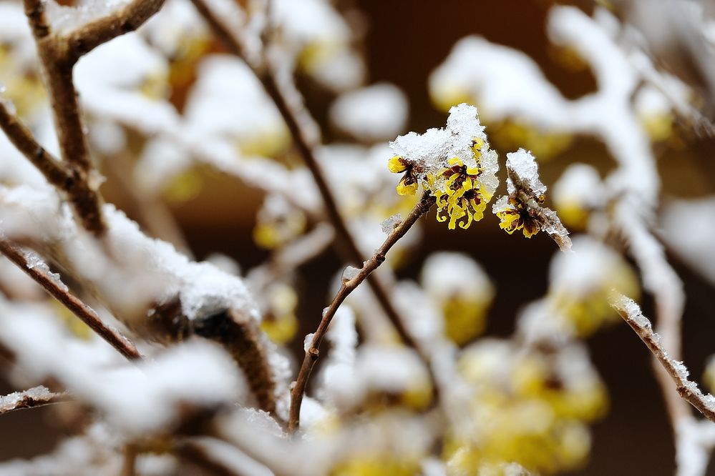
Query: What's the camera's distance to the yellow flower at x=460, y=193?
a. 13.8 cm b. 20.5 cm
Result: b.
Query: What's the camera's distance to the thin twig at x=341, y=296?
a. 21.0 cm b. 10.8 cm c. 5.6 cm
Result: a.
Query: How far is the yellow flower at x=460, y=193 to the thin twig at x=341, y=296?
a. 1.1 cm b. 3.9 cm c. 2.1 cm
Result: b.
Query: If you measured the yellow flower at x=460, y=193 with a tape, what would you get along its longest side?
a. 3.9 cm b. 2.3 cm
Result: b.
